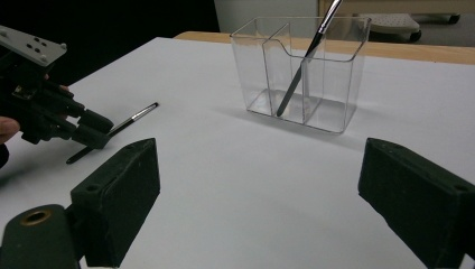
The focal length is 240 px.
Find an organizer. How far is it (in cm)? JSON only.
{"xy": [271, 42], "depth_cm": 23.2}
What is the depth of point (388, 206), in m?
0.085
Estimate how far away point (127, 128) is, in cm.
35.1
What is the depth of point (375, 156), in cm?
9.0
